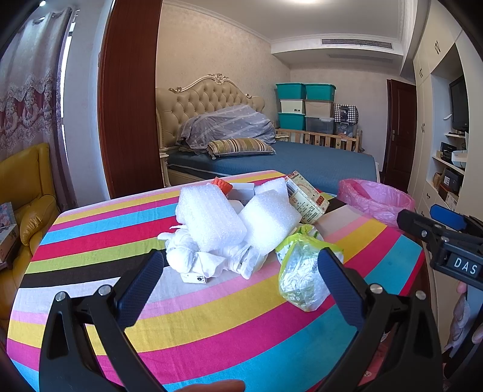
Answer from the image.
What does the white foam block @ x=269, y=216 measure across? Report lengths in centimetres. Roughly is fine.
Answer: Roughly 8 cm
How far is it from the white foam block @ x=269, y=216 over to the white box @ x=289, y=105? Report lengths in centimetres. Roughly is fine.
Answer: Roughly 374 cm
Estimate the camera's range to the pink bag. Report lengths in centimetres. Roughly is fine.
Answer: Roughly 37 cm
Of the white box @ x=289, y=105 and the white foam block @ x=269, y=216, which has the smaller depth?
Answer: The white foam block
